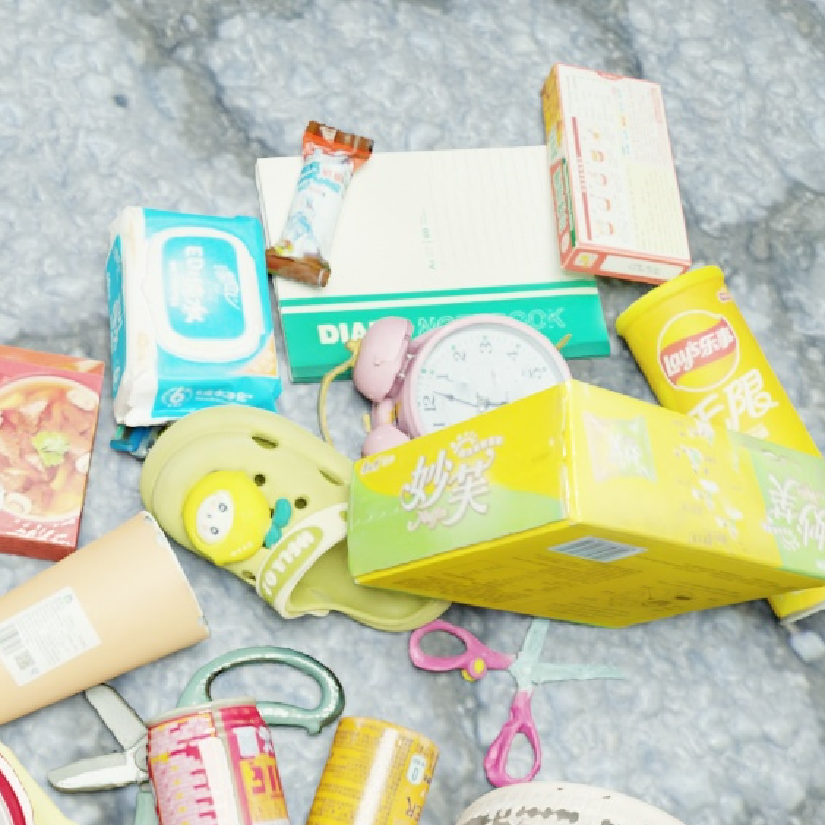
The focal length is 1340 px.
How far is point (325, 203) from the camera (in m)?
0.806
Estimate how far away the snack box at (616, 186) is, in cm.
85.3
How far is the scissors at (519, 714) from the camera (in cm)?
77.8
